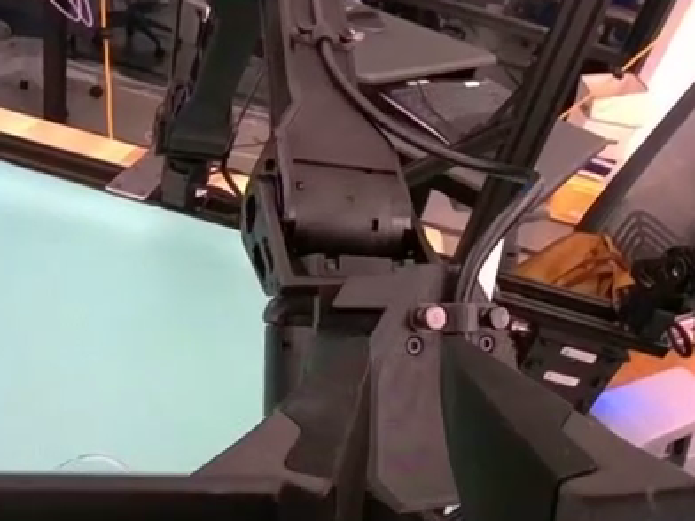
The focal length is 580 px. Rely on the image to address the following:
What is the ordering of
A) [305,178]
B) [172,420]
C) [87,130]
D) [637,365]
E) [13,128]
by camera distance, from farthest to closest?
[87,130] → [637,365] → [13,128] → [172,420] → [305,178]

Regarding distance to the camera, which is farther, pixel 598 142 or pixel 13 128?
pixel 598 142

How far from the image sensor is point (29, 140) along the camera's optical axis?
2.441 feet

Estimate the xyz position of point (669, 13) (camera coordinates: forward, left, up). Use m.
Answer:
(3.126, -1.772, 1.362)

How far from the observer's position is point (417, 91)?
1.102 meters

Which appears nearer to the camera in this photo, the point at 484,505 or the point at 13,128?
the point at 484,505

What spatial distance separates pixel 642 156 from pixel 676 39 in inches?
93.65

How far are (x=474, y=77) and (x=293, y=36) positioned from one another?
3.634 ft

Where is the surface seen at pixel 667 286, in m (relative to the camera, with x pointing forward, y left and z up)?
(0.696, -0.391, -0.031)

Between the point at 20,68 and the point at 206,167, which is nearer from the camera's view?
the point at 206,167

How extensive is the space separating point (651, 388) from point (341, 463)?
920 mm

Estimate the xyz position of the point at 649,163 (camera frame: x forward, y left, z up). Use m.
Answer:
(1.269, -0.673, 0.215)

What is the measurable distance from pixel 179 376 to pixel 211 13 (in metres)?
0.298

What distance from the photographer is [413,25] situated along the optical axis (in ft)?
4.614

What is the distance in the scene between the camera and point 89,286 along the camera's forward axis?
0.561 m

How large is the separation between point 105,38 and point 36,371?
206.7cm

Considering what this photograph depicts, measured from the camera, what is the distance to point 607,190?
4.468 ft

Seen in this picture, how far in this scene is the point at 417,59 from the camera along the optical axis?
1155mm

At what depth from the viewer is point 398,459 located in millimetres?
174

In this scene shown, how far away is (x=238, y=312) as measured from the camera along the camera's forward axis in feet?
1.930

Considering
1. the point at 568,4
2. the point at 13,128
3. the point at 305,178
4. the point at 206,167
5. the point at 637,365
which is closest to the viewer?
the point at 305,178

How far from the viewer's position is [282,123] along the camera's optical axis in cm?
27.3
